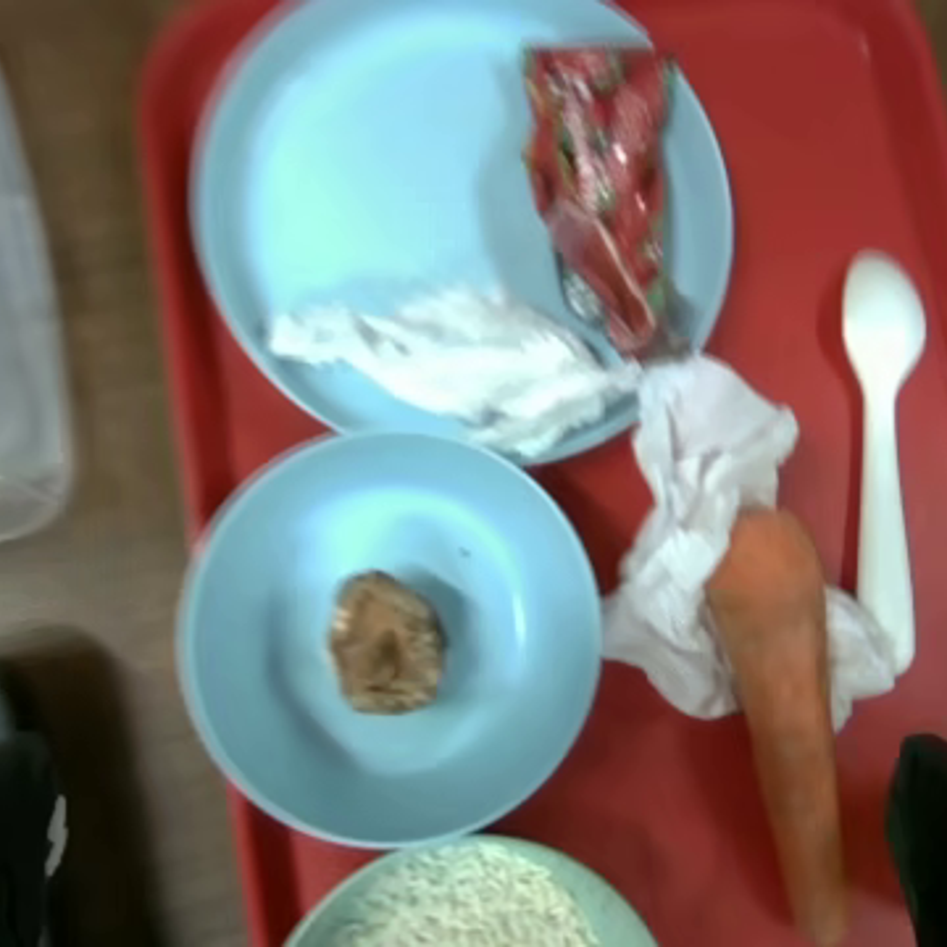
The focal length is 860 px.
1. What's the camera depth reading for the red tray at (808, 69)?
337 millimetres
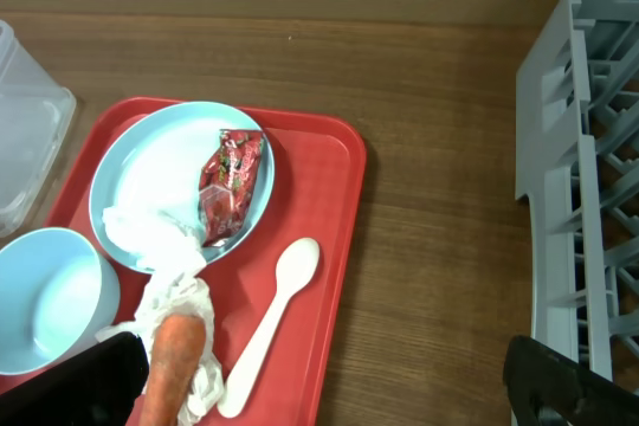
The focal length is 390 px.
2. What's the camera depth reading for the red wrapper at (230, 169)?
364 millimetres
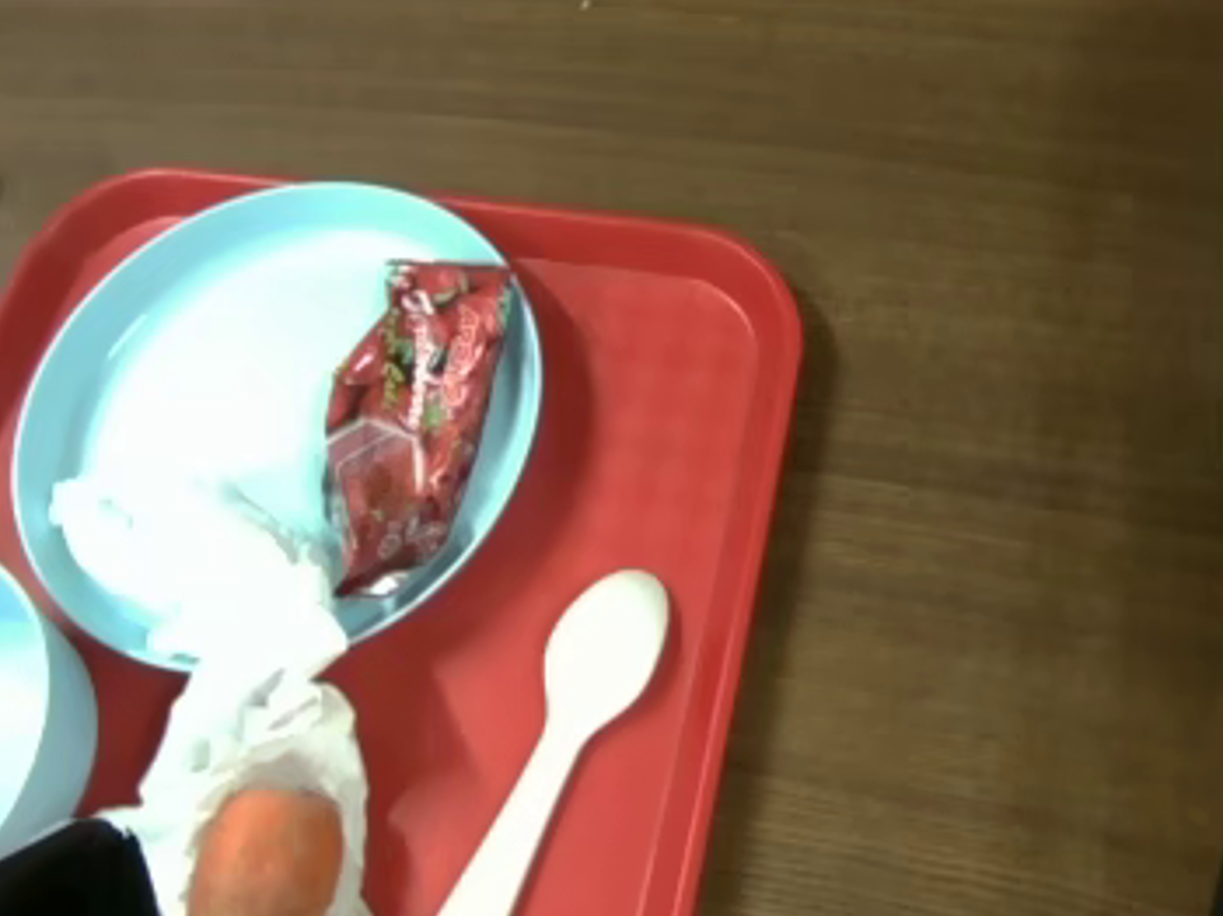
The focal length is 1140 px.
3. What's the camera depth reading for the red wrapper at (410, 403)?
376 millimetres
